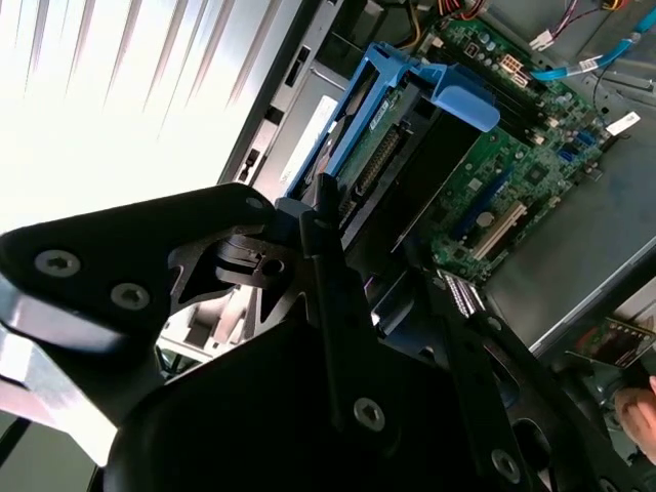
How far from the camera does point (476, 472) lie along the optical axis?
0.068 metres

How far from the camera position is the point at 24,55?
416 millimetres

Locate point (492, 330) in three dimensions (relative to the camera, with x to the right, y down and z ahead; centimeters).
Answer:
(4.8, 2.5, 11.7)

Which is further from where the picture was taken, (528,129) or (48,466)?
(48,466)

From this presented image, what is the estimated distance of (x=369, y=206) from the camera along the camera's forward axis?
13.3 cm

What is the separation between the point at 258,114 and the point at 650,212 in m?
0.365

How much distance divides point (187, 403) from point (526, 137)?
463mm

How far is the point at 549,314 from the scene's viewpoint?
429mm

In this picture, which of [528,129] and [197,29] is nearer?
[197,29]

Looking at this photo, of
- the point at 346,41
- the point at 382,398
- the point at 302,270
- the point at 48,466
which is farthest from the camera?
the point at 48,466

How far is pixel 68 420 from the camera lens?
69mm

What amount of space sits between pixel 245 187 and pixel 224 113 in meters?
0.367

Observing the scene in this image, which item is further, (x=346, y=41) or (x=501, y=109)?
(x=501, y=109)

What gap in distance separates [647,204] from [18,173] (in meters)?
0.684

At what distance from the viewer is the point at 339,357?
7.4 cm

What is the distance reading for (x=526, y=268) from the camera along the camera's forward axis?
48.5cm

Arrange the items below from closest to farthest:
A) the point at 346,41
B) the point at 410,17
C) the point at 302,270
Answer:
the point at 302,270, the point at 346,41, the point at 410,17

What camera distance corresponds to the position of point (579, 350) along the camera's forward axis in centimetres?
61.8

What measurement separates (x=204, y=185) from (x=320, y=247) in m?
0.418

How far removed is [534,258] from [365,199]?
417 mm

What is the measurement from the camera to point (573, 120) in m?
0.429

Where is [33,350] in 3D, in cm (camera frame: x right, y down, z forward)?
(-4.8, 1.7, 6.5)

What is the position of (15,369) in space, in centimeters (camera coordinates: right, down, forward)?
(-5.4, 2.2, 6.9)
